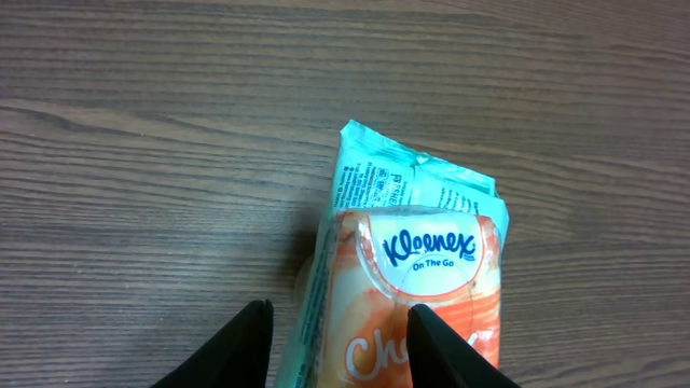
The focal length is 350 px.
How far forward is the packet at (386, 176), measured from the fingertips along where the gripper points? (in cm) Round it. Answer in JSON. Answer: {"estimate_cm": 5}
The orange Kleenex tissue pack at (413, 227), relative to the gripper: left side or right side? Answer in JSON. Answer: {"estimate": "right"}
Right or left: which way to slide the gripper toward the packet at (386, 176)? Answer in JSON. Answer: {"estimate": "right"}
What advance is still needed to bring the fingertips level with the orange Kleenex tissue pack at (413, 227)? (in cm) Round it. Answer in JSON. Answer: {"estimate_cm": 2}
